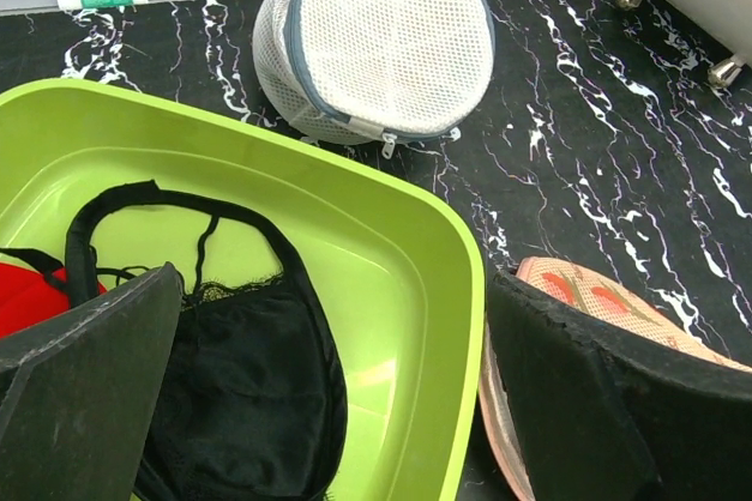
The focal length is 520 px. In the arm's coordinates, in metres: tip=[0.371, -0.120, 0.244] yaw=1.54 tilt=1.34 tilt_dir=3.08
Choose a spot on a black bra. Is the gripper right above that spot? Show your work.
Black bra: pixel (251, 394)
Spot straight below the gripper: (293, 388)
Error right in the picture: about -0.026 m
Error up in the picture: about -0.005 m
Picture right, in the arm's axes = (cos(yaw), sin(yaw)) = (cos(1.54), sin(1.54)) = (0.031, 1.000)
Picture up, in the arm's axes = (-sin(yaw), cos(yaw)) = (-1.000, 0.031)
Move = error right * picture right + error up * picture up = -0.026 * (0.031, 1.000) + (-0.005) * (-1.000, 0.031) = (0.004, -0.026) m
New position = tip + move = (0.371, -0.120) + (0.004, -0.026) = (0.375, -0.146) m
Distance to move = sqrt(0.004^2 + (-0.026)^2) = 0.026 m
Lined up (within 0.02 m)? 0.026 >= 0.02, so no
